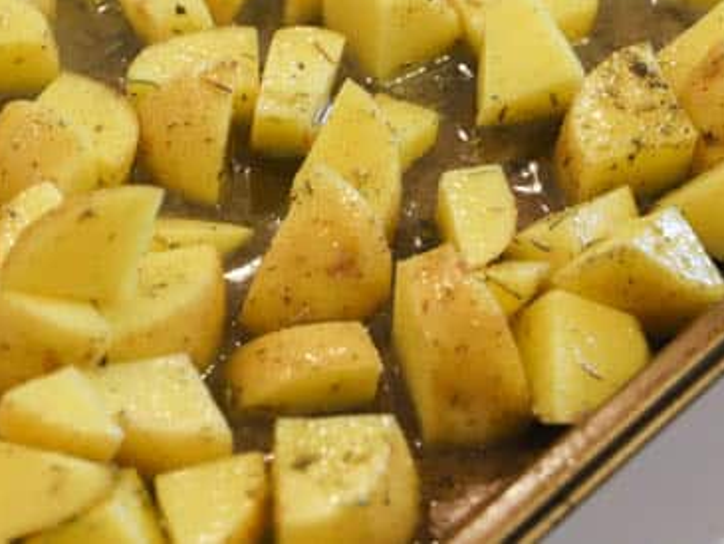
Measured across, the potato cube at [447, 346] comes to 23 mm.
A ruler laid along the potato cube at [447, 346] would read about 40 mm.
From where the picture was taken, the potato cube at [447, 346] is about 536 mm away.
